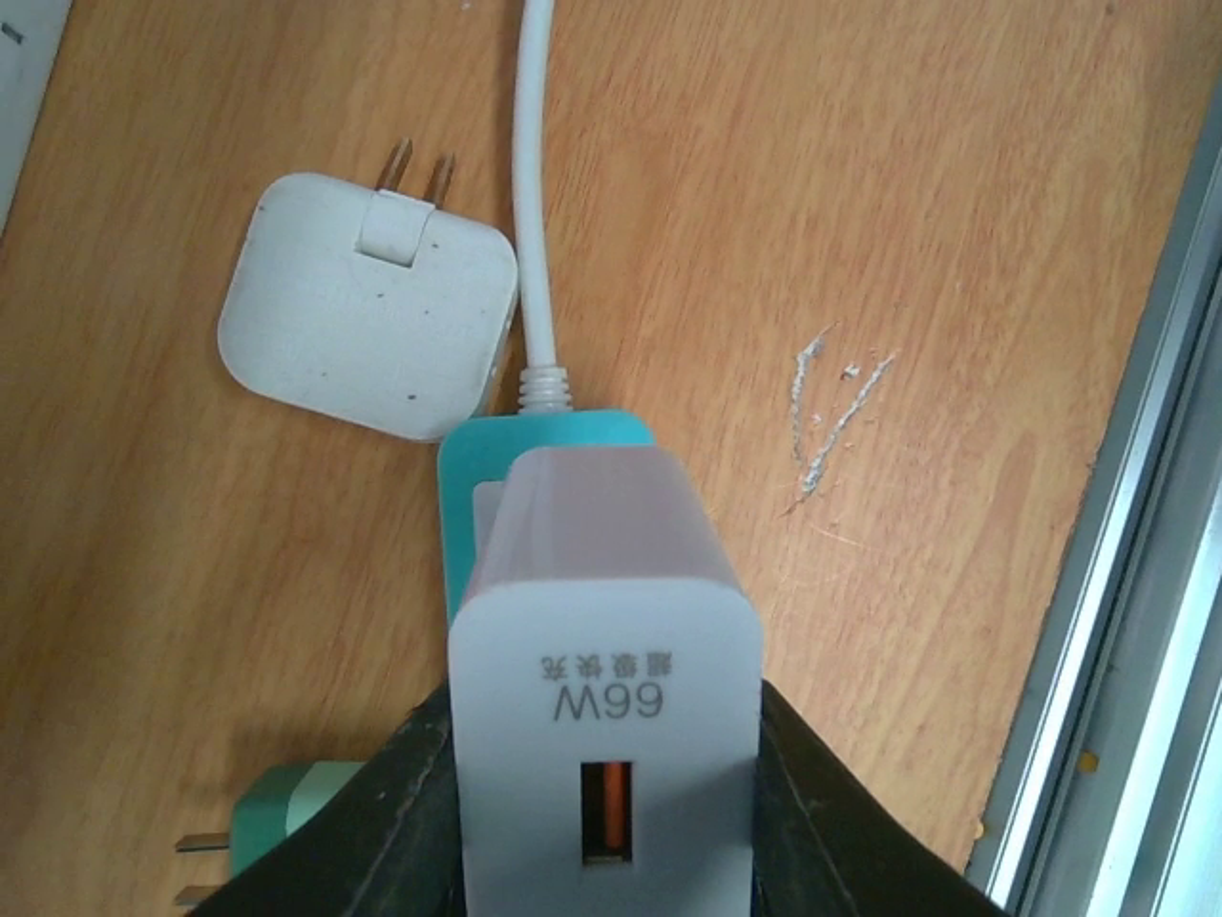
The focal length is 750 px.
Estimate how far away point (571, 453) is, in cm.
11.0
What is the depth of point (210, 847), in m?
0.18
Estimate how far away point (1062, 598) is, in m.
0.20
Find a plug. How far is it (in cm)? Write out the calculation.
Location: (367, 314)
Edge pixels: (245, 241), (508, 321)
Size in the image = sqrt((508 - 245)^2 + (321 - 241)^2) = 275 px
True size: about 6.4 cm
Depth = focal length * true size / size in the image = 750 * 6.4 / 275 = 17.5 cm
